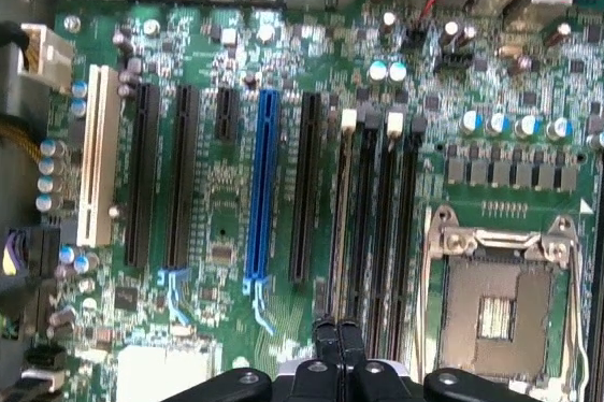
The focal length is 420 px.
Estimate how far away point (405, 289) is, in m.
0.202
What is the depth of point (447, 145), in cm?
20.3
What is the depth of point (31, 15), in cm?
20.7
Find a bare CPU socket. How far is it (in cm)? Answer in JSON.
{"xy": [497, 306], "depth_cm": 20.0}
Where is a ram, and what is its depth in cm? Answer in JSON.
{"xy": [344, 220], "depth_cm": 20.4}
